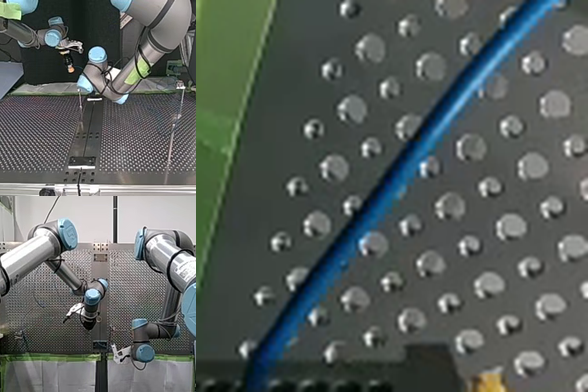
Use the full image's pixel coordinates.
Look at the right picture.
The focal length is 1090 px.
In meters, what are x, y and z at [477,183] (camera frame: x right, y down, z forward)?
(0.027, -0.004, 0.352)

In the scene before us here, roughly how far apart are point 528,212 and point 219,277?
0.348ft

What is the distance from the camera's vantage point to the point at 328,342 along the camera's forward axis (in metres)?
0.367

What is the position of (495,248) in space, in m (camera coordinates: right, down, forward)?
(0.033, 0.017, 0.353)

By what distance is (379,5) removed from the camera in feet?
1.146

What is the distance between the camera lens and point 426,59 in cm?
35.0

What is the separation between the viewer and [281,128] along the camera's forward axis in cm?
36.0

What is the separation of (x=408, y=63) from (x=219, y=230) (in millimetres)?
85

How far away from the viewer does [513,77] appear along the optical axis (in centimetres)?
34.5

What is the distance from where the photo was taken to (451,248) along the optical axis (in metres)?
0.356

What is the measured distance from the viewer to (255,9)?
35.7cm

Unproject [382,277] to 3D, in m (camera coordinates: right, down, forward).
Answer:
(-0.003, 0.027, 0.361)

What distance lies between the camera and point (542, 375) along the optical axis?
356 millimetres

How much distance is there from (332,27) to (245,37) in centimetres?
2.9

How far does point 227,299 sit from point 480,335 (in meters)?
0.087

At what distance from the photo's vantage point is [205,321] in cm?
37.5

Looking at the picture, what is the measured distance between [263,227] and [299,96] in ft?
0.150
